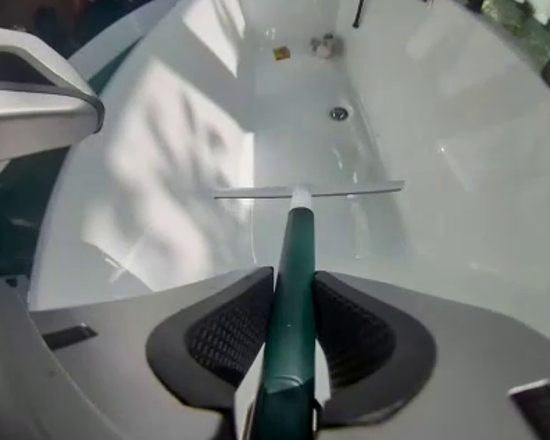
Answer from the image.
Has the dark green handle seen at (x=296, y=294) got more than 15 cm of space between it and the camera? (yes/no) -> no
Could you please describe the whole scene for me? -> A gripper with black pads holds a dark green handle with a long, thin crossbar at its end, much like a squeegee, inside a glossy white basin that looks like a bathtub. A round drain and a couple of small items, one of them yellowish, are visible toward the far end. Patches of bright light fall across the left side of the basin.
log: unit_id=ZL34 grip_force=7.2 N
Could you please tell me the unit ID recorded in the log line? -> ZL34
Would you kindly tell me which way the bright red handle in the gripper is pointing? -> The handle is dark green, not red; it points away from the camera.
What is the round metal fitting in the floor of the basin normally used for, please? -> Draining water out.
